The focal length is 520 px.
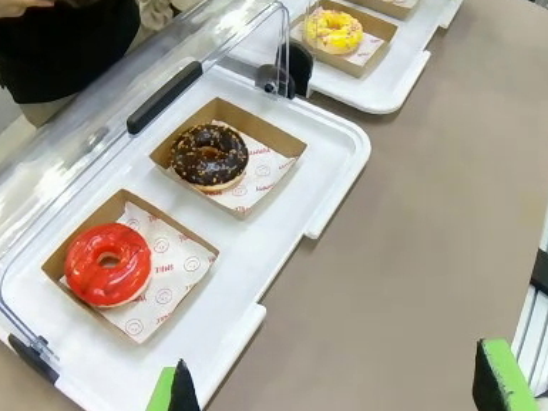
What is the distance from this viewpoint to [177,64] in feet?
1.46

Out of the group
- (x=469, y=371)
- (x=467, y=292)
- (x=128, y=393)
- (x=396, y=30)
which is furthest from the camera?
(x=396, y=30)

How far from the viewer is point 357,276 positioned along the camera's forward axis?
55.2 centimetres

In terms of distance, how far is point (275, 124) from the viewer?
66.1 cm

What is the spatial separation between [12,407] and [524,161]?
710mm

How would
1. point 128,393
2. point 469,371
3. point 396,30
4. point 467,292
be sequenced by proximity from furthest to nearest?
1. point 396,30
2. point 467,292
3. point 469,371
4. point 128,393

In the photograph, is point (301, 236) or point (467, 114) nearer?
point (301, 236)

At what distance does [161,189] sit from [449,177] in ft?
1.19

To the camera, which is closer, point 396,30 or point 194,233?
point 194,233

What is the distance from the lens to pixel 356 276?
0.55 metres

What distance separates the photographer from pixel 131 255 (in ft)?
1.67

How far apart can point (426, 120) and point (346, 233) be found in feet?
0.77

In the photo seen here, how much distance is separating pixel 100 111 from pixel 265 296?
251 millimetres

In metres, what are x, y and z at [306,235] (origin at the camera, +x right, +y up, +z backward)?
(0.037, -0.034, -0.581)

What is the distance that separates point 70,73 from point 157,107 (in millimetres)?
570

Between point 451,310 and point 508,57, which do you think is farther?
point 508,57

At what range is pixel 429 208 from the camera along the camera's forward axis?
24.14 inches

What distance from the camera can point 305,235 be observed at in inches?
22.75

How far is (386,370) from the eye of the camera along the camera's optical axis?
0.49 metres

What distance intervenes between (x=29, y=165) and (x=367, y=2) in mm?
662

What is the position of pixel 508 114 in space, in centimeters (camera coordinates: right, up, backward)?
(35.9, 14.1, -72.7)

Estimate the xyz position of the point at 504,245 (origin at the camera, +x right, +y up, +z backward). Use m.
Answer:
(0.282, -0.048, -0.589)

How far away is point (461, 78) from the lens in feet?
2.51
